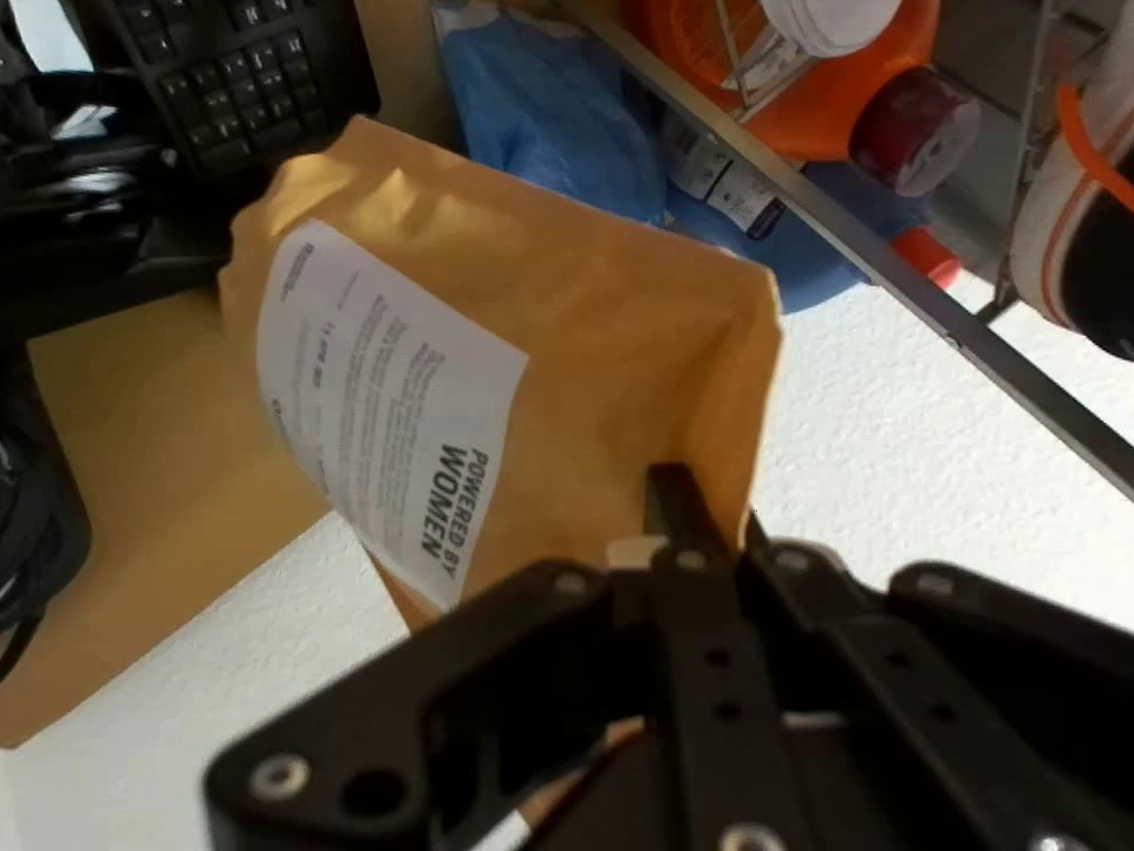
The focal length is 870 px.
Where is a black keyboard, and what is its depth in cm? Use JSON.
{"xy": [254, 66], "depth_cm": 58.9}
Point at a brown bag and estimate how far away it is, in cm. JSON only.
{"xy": [590, 374], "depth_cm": 16.7}
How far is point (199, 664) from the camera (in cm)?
90.1
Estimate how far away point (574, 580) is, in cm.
12.0
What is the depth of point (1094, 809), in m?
0.074
